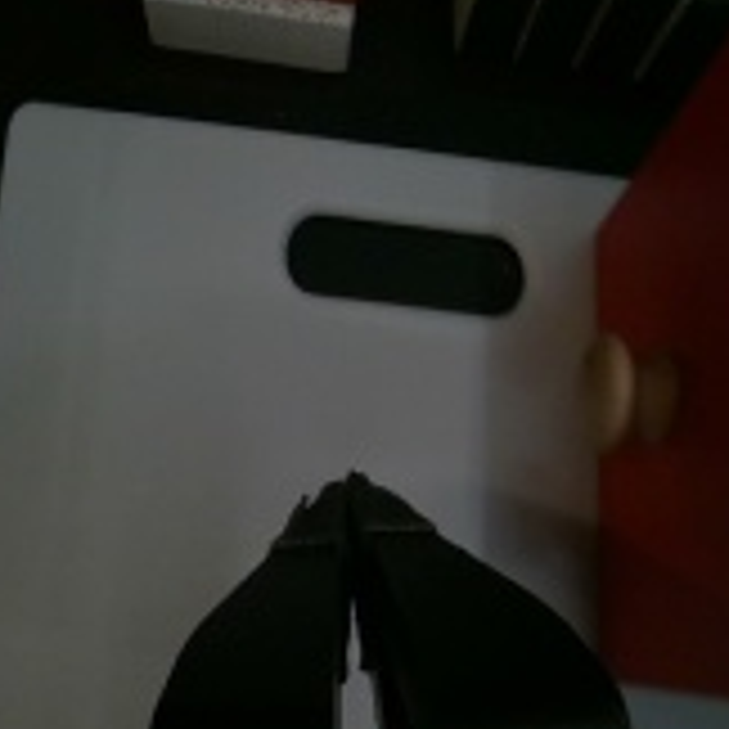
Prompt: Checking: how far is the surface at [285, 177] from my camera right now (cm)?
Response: Roughly 22.4 centimetres.

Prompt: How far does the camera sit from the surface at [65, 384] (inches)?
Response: Roughly 8.0 inches.

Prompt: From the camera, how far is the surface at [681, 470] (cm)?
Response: Roughly 16.9 centimetres.

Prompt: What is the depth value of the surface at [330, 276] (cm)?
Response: Roughly 22.0 centimetres.

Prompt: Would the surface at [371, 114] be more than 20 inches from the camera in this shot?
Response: No.

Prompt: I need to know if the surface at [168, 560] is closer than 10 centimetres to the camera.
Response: No.

